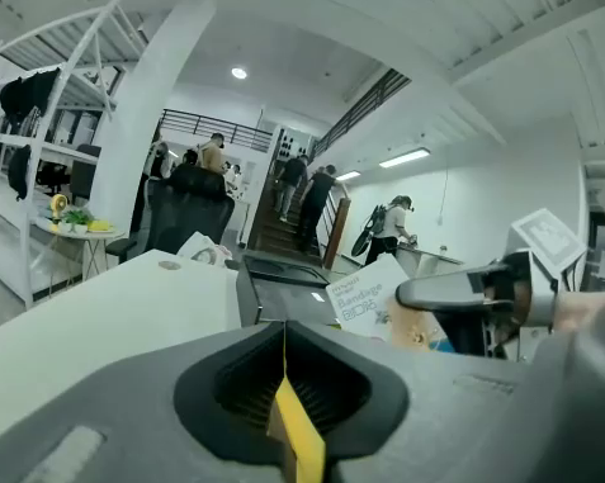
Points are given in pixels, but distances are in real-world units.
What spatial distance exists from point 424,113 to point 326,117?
524.1cm

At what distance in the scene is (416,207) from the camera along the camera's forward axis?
3170mm

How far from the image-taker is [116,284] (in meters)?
0.259

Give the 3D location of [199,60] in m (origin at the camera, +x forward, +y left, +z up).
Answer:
(4.366, 3.415, 6.190)

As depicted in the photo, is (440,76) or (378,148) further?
(378,148)

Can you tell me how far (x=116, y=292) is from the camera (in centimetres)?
24.2

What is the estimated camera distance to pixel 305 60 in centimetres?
444.1

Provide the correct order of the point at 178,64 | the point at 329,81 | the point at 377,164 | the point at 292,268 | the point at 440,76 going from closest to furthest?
1. the point at 292,268
2. the point at 178,64
3. the point at 440,76
4. the point at 377,164
5. the point at 329,81

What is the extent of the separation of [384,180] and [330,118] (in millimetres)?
4050

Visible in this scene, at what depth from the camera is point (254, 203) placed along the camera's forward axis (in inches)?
116.75

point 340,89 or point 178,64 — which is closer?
point 178,64

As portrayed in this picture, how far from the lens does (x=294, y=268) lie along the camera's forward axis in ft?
1.595

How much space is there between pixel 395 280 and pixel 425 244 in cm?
328.7

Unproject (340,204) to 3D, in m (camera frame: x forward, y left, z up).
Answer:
(3.266, -0.665, 0.635)

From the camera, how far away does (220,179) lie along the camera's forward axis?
108.1cm

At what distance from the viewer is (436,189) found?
2.795 metres

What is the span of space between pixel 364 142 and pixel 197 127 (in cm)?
593.3

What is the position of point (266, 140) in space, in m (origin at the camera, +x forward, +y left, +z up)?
(6.567, 1.307, 3.838)

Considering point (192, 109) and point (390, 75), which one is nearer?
point (390, 75)

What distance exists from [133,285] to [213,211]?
89.3 cm

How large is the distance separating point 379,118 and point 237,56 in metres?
5.371

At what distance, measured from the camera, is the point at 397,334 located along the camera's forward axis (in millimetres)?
172

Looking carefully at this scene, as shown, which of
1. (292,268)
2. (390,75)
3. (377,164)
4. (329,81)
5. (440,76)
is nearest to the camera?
(292,268)
